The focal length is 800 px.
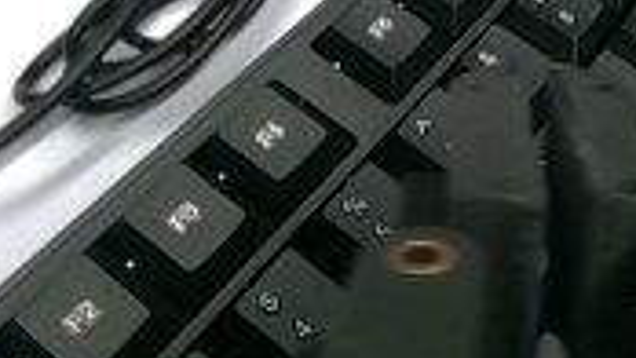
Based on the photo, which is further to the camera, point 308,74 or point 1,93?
point 1,93

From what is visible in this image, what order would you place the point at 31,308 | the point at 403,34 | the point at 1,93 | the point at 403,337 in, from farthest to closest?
the point at 1,93, the point at 403,34, the point at 31,308, the point at 403,337

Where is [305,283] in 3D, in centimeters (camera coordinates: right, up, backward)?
(-0.1, -1.5, -12.3)

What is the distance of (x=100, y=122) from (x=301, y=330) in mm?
65

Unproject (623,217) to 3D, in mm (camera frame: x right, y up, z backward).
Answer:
(29, -4, -74)

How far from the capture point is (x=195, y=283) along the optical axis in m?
0.12

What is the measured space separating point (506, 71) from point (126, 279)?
7.2 centimetres

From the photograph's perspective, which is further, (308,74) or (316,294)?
(308,74)

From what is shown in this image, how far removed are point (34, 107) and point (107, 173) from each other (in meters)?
0.02

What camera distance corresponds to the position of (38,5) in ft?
0.57

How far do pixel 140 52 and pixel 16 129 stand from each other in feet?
0.08

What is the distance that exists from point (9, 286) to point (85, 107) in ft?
0.14

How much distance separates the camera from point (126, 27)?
162 mm

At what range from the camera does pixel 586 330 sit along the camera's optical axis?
8.0cm

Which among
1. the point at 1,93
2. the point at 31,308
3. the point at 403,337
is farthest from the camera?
the point at 1,93

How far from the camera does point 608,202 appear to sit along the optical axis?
0.242 feet

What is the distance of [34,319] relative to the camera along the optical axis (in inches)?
4.76

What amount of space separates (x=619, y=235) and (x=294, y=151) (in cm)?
6.7

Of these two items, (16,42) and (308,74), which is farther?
(16,42)

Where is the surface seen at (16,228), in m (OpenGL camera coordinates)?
(-0.051, -0.008, -0.151)

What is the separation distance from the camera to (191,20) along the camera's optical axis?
160 mm

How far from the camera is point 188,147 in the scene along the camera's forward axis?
136 millimetres

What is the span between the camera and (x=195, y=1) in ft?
0.56
